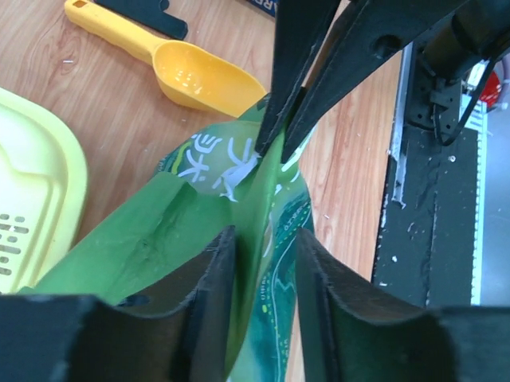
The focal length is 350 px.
Operator: Which way across the photo must the yellow scoop @ x=204, y=83 be dragged so that it reaches the litter box @ x=7, y=206? Answer right or left.
Robot: left
Operator: The litter box @ x=7, y=206 stays where it is. Does the yellow scoop @ x=204, y=83 need to move up or down in the image to get there?
Robot: down
Operator: The litter box @ x=7, y=206 is fixed. To meet it, should the yellow scoop @ x=204, y=83 go farther from the camera or closer to the camera? Reply with one of those two words.
Robot: closer
